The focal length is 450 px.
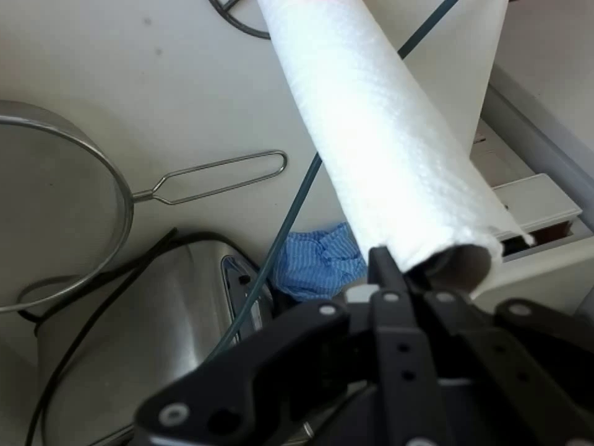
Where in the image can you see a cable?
[289,217]

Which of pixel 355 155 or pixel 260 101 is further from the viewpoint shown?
pixel 260 101

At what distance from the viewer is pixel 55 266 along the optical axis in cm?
48.7

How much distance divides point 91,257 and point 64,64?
209mm

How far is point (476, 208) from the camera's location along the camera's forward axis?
0.154 meters

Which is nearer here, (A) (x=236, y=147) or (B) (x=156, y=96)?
(B) (x=156, y=96)

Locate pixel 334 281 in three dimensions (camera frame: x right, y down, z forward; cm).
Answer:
(4.8, 7.4, 57.3)

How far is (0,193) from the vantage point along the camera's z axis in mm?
410

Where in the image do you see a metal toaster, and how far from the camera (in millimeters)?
(153,335), 452 millimeters

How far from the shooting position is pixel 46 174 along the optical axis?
16.14 inches

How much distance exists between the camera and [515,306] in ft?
0.393

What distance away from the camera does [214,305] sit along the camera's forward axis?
455mm

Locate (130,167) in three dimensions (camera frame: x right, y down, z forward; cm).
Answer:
(-15.4, -5.2, 42.8)

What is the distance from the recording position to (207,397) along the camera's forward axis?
0.295 feet

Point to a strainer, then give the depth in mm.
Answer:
(126,204), 411 mm

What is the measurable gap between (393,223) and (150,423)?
0.103m

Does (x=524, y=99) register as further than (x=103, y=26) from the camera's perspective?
Yes

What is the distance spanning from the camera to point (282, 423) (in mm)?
105

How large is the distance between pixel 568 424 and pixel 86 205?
444mm

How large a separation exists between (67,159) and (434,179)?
0.351m

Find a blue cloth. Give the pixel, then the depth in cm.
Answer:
(317,267), 56.6 cm
